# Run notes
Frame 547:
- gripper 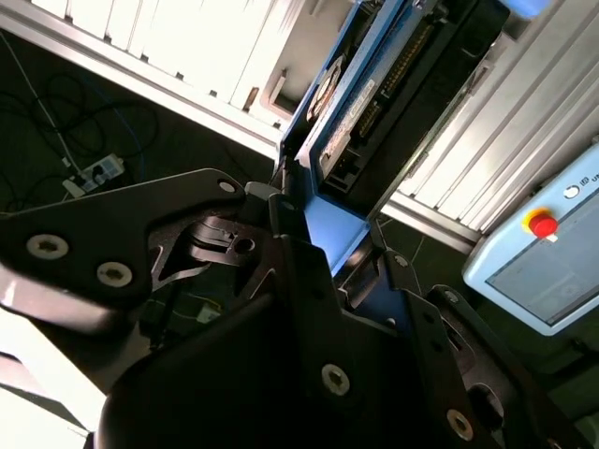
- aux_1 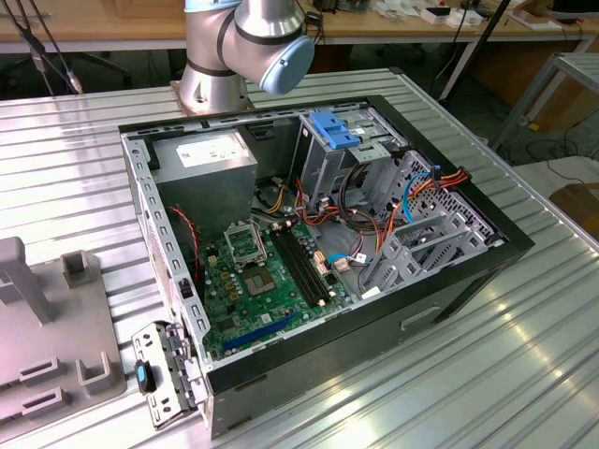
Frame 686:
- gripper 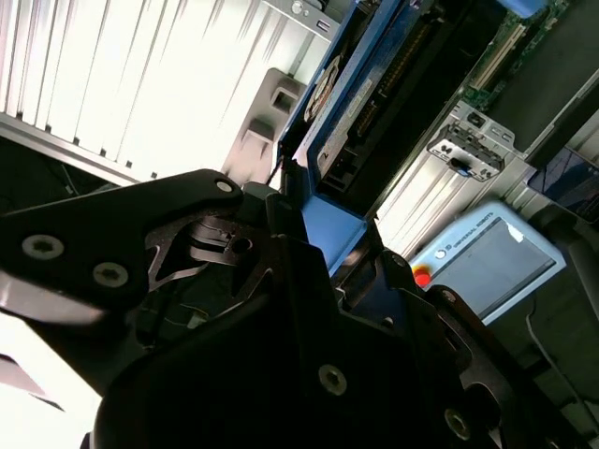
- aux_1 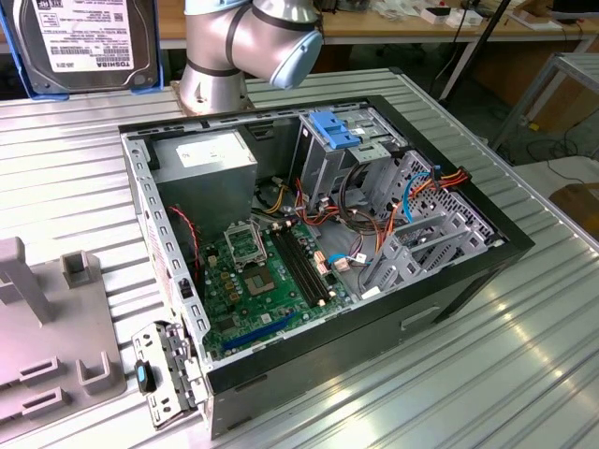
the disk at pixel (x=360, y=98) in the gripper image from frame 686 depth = 5.1 inches
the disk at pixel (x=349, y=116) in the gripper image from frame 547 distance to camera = 5.1 inches
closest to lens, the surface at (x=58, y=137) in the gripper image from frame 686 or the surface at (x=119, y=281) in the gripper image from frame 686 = the surface at (x=119, y=281) in the gripper image from frame 686
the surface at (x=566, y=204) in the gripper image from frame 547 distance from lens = 17.9 inches
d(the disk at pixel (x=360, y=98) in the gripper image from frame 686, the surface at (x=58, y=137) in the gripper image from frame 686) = 22.1 inches
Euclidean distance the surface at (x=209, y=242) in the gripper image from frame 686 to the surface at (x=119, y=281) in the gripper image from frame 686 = 1.6 inches
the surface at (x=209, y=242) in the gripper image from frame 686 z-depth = 4.2 inches
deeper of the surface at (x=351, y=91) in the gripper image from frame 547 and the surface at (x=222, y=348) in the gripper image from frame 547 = the surface at (x=351, y=91) in the gripper image from frame 547
